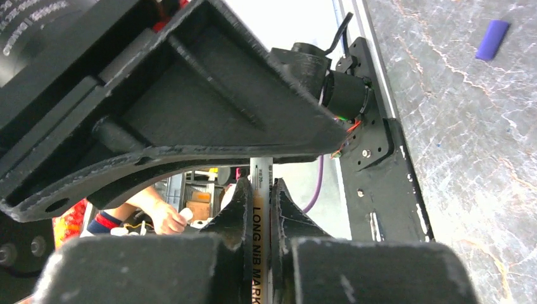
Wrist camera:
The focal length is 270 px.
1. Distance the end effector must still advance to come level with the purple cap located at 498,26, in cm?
Roughly 14.3 centimeters.
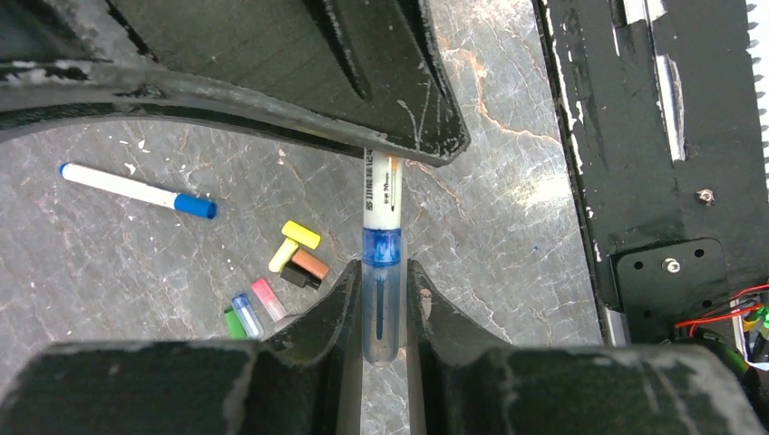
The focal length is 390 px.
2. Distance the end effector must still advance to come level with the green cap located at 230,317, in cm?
Roughly 7.5 centimeters.
